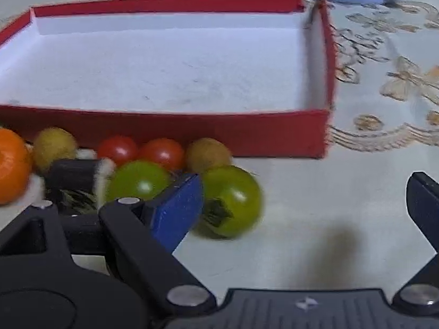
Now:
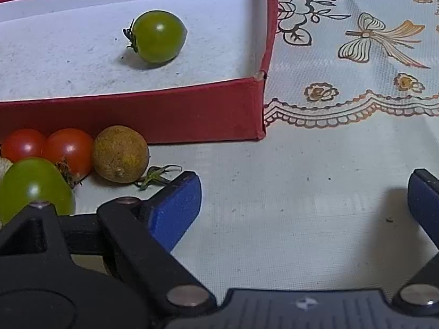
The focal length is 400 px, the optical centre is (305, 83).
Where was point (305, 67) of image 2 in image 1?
[355, 101]
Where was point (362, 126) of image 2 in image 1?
[402, 152]
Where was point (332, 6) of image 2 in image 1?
[375, 49]
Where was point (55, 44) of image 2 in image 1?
[125, 62]
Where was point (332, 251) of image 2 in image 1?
[381, 244]
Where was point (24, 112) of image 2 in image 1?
[121, 122]
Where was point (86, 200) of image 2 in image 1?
hidden
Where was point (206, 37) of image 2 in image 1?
[268, 69]
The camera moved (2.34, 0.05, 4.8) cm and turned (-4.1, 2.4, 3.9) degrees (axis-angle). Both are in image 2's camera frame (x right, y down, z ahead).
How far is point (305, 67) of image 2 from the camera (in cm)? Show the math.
Same point in image 1: (355, 101)
Lens distortion: small
With the camera's turn undone = (355, 101) rotated by (4.1, -2.4, -3.9) degrees = (338, 70)
Disparity in x = 338 - 305 = 33 px
Pixels from centre = 338 - 305 = 33 px
Depth = (focal length * move right - pixels from centre * move ahead) / disparity = (400 * 2.34 - 33 * 4.8) / 33 = (936 - 158.4) / 33 = 777.6 / 33 = 23.6 cm
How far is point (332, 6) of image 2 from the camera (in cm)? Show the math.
Same point in image 1: (375, 49)
Lens distortion: small
With the camera's turn undone = (375, 49) rotated by (4.1, -2.4, -3.9) degrees = (355, 16)
Disparity in x = 355 - 332 = 23 px
Pixels from centre = 355 - 305 = 50 px
Depth = (focal length * move right - pixels from centre * move ahead) / disparity = (400 * 2.34 - 50 * 4.8) / 23 = (936 - 240) / 23 = 696 / 23 = 30.3 cm
